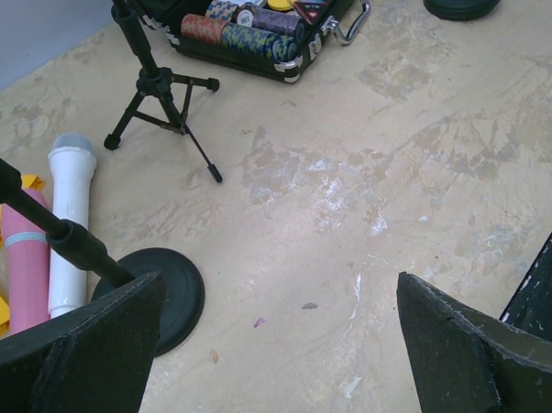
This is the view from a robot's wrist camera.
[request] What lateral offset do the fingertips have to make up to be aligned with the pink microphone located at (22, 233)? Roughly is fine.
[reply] From here, 274 millimeters to the left.
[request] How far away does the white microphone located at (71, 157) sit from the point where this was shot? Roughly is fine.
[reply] I'd estimate 437 millimeters.
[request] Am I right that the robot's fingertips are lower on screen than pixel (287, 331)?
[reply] No.
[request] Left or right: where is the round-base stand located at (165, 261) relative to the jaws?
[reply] Left, as far as I can tell.
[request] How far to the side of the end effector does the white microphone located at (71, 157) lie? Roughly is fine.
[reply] About 250 millimeters to the left.
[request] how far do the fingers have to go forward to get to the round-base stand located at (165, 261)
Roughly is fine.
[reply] 147 millimeters or so.
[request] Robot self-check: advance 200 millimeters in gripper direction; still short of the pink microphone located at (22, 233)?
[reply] No
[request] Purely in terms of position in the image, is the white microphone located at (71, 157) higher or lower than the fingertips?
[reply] In the image, the white microphone located at (71, 157) appears higher than the fingertips.
